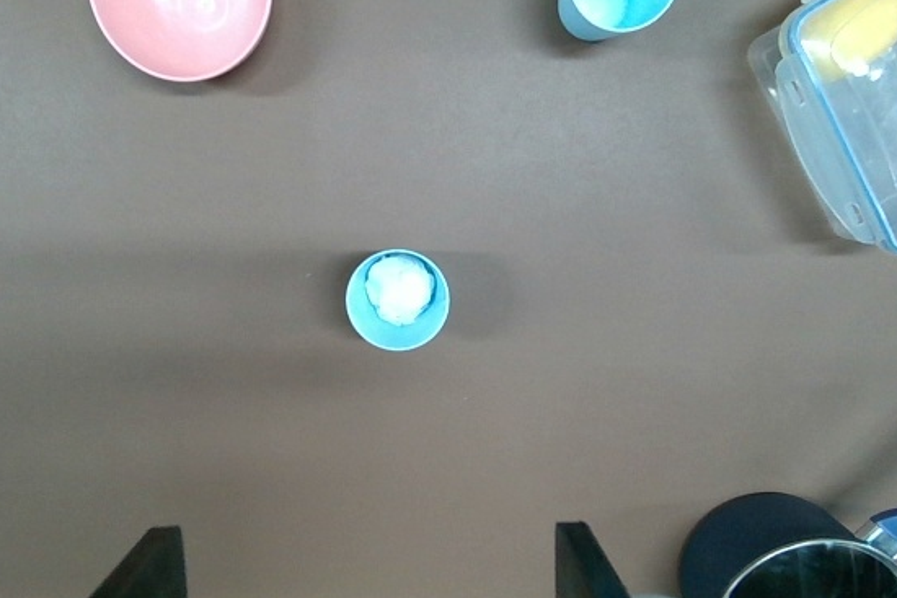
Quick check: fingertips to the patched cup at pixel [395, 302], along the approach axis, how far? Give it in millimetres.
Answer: 369 mm
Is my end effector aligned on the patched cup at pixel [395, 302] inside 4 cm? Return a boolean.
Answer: True
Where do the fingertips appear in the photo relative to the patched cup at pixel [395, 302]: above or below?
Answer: Below
